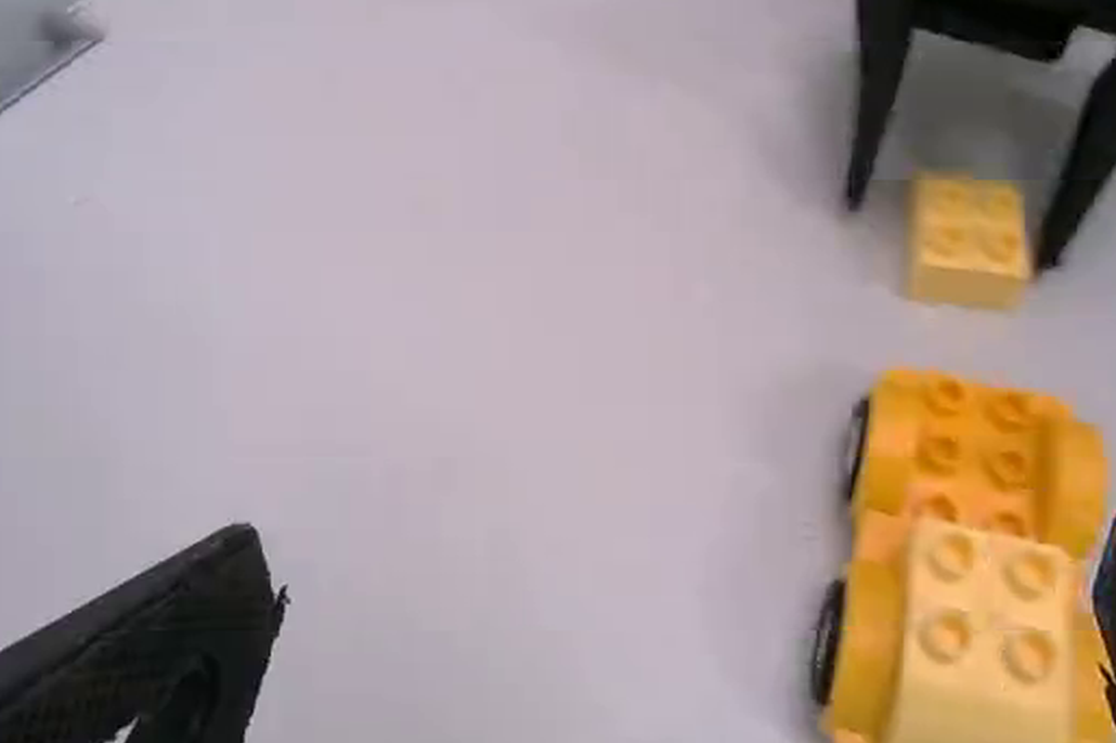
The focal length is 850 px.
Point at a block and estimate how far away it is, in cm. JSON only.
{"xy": [971, 250], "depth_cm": 25.1}
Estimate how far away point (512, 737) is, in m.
0.194
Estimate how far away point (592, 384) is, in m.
0.249
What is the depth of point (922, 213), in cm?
26.1
